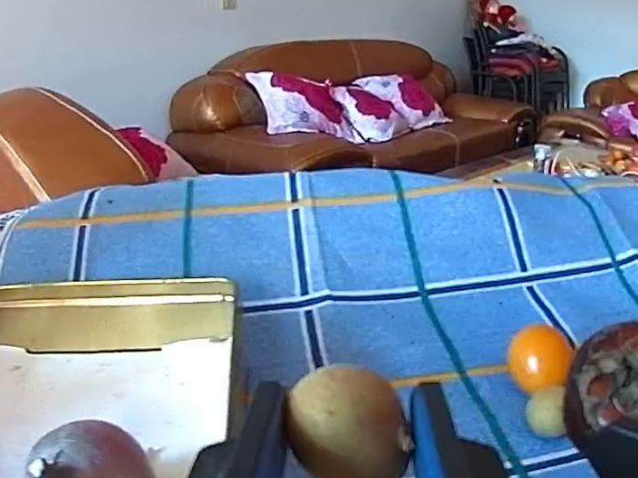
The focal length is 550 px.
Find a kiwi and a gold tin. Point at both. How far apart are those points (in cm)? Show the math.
Kiwi: pixel (347, 426), depth ≈ 10.6 cm
Gold tin: pixel (94, 298), depth ≈ 29.7 cm
Difference in the image plane ≈ 14.7 cm
Depth difference = 29.7 − 10.6 = 19.1 cm
Straight-line distance = √(difference in the image plane² + depth difference²) = √(14.7² + 19.1²) = 24.1 cm
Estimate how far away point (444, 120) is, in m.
3.155
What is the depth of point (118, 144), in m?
1.193
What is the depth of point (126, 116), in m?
2.466
